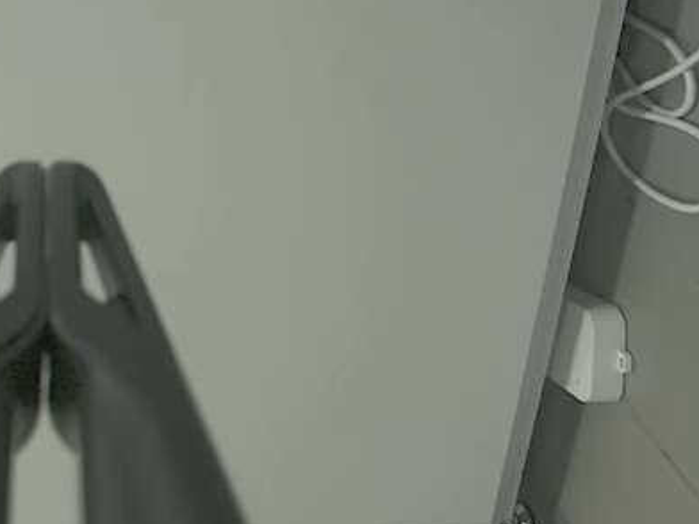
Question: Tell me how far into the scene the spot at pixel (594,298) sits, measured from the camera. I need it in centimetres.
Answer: ~97.1 centimetres.

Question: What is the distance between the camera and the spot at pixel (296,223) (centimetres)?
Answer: ~78.4 centimetres.

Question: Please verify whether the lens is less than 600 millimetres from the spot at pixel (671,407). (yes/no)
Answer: No.

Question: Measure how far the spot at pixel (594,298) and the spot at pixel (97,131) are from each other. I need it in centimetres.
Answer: ~52.8 centimetres.

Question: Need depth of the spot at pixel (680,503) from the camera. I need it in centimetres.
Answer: ~89.5 centimetres.

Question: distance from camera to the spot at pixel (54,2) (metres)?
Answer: ~0.615 metres.

